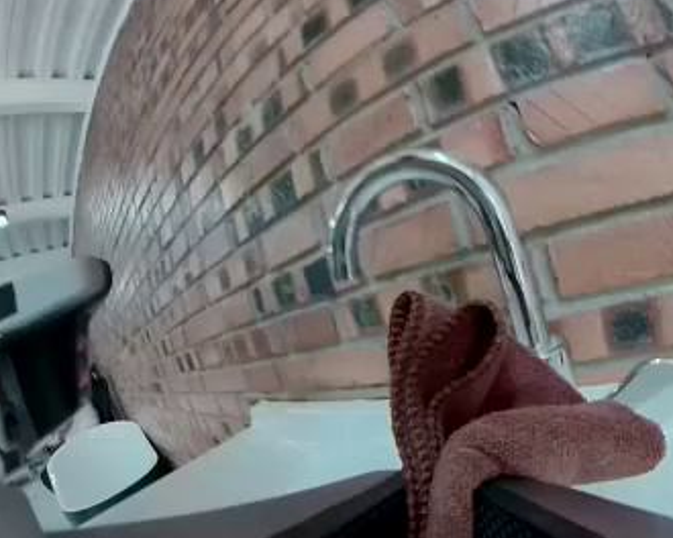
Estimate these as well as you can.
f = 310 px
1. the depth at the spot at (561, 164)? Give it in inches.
about 7.8 inches
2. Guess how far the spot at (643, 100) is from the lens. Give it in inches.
about 5.7 inches
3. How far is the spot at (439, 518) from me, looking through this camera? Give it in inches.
about 2.8 inches
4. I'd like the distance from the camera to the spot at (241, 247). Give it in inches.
about 20.5 inches
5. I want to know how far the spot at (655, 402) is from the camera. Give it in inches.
about 5.3 inches
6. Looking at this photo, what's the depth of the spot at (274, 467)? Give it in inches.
about 15.7 inches
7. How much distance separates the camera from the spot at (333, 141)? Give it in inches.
about 14.2 inches
